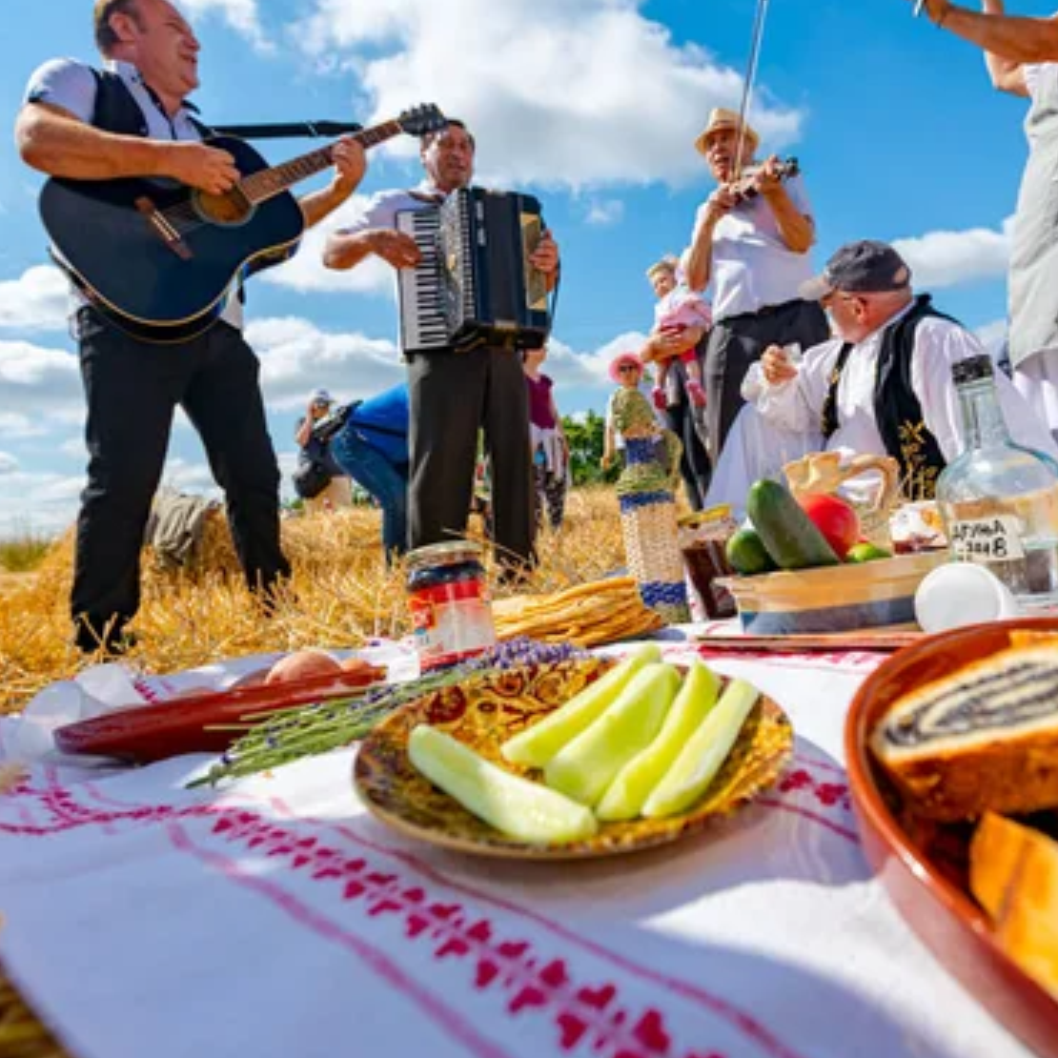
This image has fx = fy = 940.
[INFO] spatial distance the man playing guitar located at (155, 373) to pixel (799, 424): 1.77 meters
[INFO] line length pixel (656, 570) to the acoustic guitar located at (187, 233): 1.67 meters
[INFO] the man wearing black hat located at (885, 373) distance from viewpoint: 2.54 meters
[INFO] the man playing guitar located at (155, 373) depth: 2.23 meters
[INFO] the acoustic guitar located at (187, 233) distance from lens: 2.45 meters
[INFO] the man wearing black hat located at (885, 373) distance from pixel (776, 227): 0.85 meters
[INFO] pixel (656, 570) camera distance: 1.60 meters
